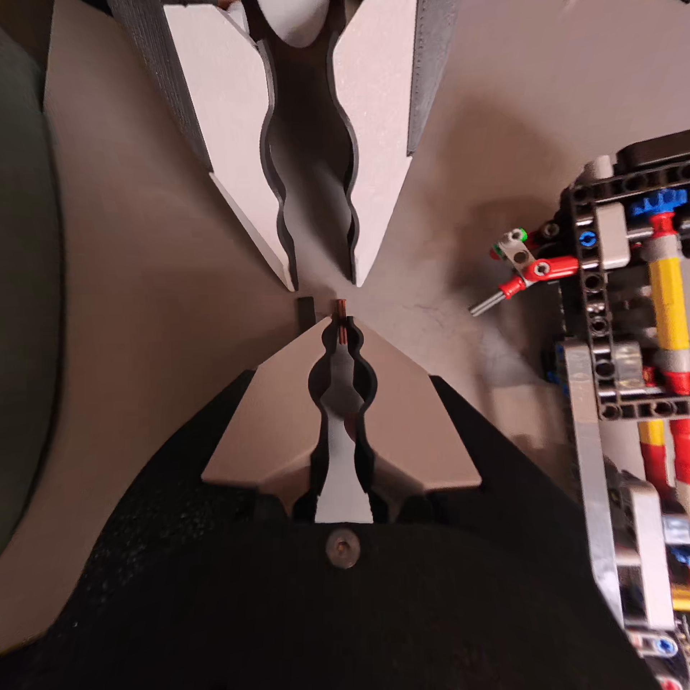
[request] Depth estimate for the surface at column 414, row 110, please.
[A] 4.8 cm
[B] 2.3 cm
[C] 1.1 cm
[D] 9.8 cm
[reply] D
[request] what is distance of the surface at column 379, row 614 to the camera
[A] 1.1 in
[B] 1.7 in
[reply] B
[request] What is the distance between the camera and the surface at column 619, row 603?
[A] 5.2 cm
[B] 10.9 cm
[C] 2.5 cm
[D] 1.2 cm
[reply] B
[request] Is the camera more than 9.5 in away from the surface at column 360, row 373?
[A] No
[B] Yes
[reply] A
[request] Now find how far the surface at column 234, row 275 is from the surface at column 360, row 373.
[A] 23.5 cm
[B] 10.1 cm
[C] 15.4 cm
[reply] B
